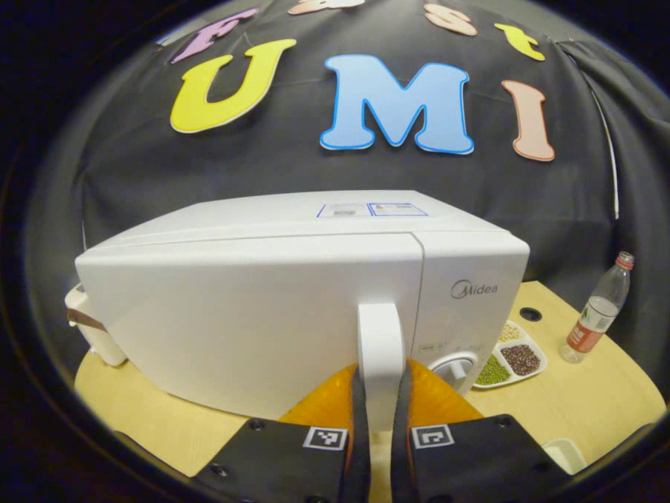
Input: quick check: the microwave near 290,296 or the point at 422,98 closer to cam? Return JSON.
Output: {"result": "microwave near 290,296"}
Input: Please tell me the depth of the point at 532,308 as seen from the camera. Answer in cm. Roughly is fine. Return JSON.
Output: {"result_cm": 36}
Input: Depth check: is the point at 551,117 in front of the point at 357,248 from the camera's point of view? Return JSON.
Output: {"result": false}
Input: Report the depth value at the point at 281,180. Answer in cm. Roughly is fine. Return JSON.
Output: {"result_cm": 48}
